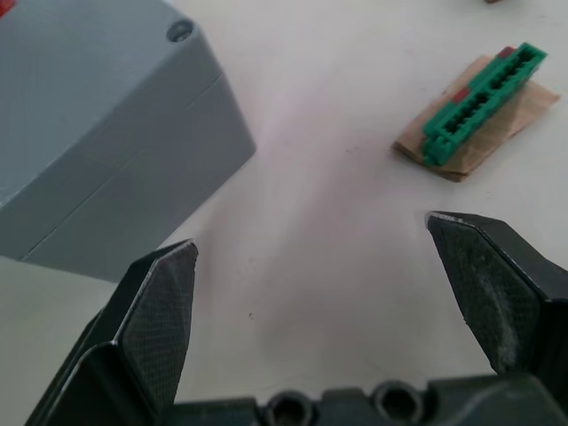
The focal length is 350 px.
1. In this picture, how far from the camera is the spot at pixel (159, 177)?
10.1 centimeters
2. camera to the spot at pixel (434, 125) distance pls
11.1 centimeters
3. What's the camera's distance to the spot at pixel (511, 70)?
11.5 centimeters
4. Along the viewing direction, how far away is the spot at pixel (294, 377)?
10.4 centimeters
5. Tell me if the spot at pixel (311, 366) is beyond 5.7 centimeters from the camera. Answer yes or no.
yes
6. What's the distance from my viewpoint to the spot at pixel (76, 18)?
9.0 centimeters
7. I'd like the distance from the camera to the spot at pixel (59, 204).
8.1 centimeters
